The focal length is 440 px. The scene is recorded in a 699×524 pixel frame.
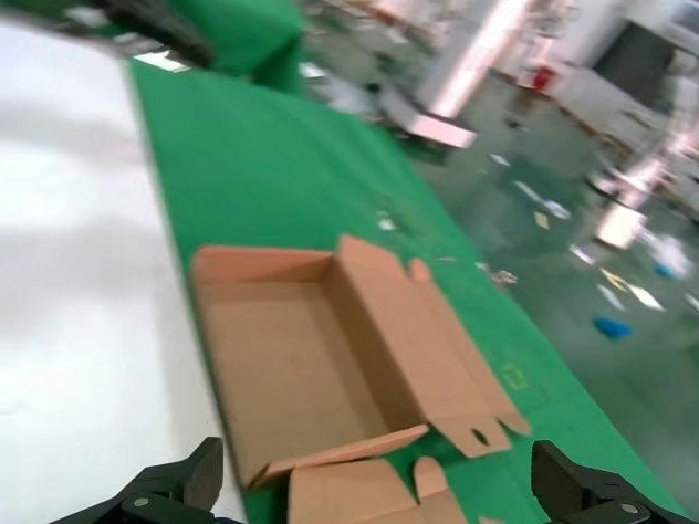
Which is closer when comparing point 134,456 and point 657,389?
point 134,456

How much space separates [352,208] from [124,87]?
16.51 inches

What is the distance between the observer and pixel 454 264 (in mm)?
796

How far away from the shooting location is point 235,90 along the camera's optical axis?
883 mm

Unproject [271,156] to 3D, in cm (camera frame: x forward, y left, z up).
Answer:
(76.5, 13.7, 18.6)

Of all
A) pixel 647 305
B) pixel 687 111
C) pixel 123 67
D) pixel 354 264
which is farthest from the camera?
pixel 687 111

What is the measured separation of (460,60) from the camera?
303.0cm

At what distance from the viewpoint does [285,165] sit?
2.514 feet

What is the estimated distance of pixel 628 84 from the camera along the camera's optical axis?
5369 mm

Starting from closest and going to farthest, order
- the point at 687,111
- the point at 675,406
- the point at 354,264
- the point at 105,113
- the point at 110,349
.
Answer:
the point at 110,349
the point at 354,264
the point at 105,113
the point at 675,406
the point at 687,111

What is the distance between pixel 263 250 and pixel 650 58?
6459mm

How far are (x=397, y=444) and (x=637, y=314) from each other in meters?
3.342

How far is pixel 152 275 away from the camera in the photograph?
46.2 cm

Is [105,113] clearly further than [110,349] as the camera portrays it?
Yes

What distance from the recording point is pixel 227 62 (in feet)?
4.644

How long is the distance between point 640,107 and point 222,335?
21.387ft

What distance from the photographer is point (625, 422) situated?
208.6 cm

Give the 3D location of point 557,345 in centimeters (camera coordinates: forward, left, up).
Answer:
(230.7, -112.0, -44.9)

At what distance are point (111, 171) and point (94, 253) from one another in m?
0.150

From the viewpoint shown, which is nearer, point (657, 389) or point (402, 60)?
point (657, 389)

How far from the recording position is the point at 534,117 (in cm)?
601.5

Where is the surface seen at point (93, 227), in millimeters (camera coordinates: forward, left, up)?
(470, 279, 38)

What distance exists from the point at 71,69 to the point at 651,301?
12.857 feet
